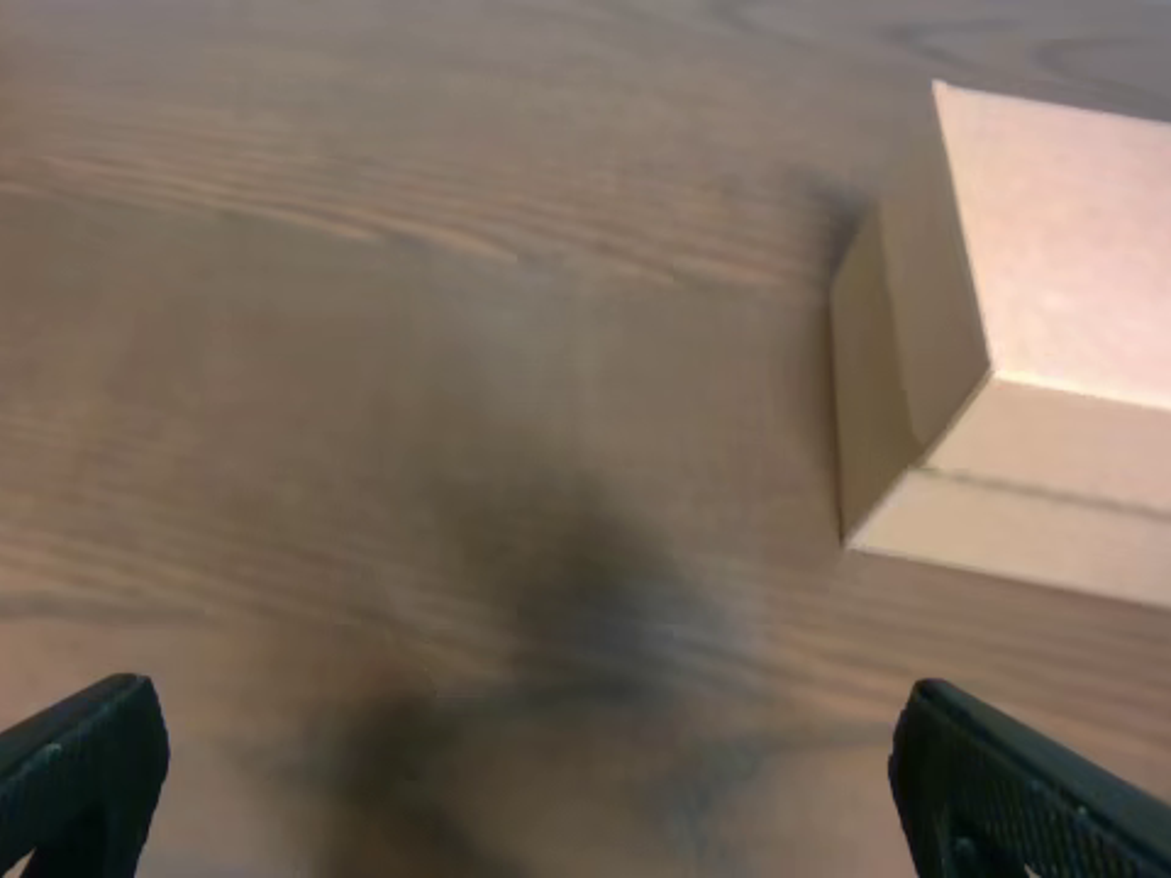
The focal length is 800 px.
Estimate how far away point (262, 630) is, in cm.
25.1
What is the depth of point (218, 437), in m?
0.29
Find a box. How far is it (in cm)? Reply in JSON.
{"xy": [1067, 284], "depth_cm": 21.2}
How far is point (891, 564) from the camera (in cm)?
27.9
